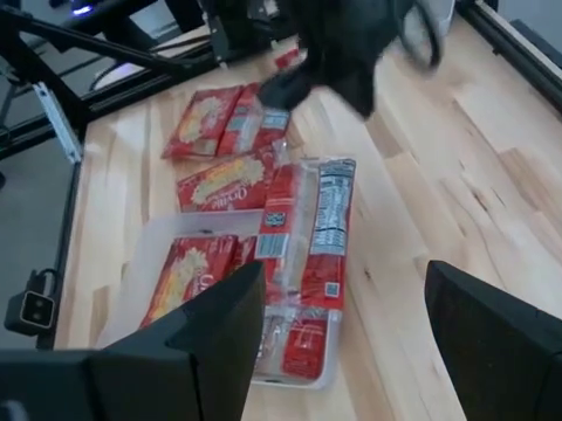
Now determine: the spot at (183, 243) or the spot at (238, 96), which is farther from the camera?
a) the spot at (238, 96) b) the spot at (183, 243)
a
Estimate the camera's range to the spot at (200, 57).
a) 77.6 cm b) 40.5 cm
a
Give me the direct distance from the spot at (471, 121) to the spot at (192, 180).
a) 278.2 cm b) 77.5 cm c) 40.9 cm d) 146.8 cm
c
ok so the spot at (471, 121) and the spot at (192, 180), which one is further away from the camera in this shot
a) the spot at (471, 121) b) the spot at (192, 180)
b
